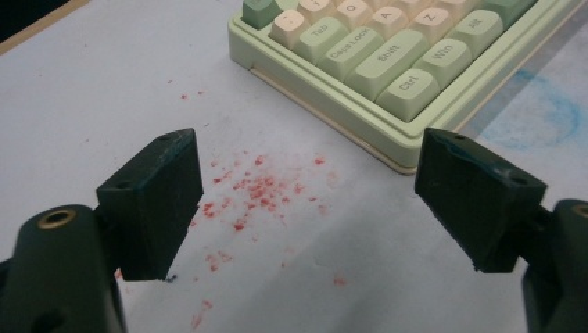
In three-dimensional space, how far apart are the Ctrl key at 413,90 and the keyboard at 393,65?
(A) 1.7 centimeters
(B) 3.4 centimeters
(A)
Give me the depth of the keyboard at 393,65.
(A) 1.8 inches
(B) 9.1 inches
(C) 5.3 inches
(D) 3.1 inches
(C)
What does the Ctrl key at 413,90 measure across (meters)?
0.023 meters.
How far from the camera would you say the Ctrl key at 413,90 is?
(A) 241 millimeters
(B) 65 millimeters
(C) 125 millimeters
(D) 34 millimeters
(C)
